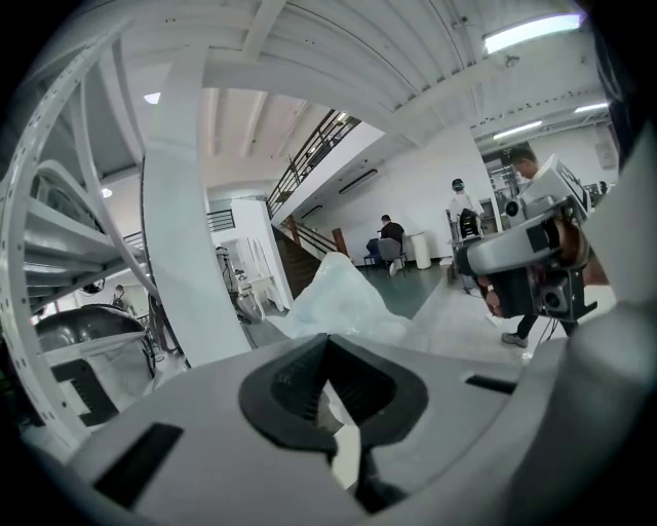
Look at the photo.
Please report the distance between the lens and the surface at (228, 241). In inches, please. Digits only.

179.9

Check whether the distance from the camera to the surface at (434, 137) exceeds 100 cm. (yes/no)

yes

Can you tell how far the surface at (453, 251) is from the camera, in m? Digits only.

2.409

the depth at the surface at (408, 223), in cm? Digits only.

301.7

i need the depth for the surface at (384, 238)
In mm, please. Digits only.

2568

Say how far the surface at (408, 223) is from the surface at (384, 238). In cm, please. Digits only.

95.5

